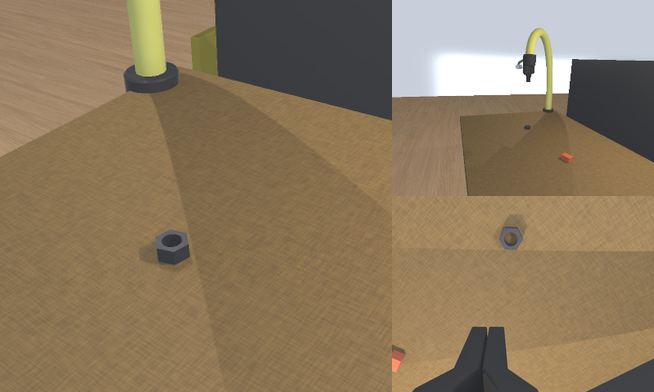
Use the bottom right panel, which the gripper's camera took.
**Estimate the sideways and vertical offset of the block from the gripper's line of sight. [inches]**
left 9.5 / down 10.4

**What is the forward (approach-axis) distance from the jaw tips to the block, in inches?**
10.6

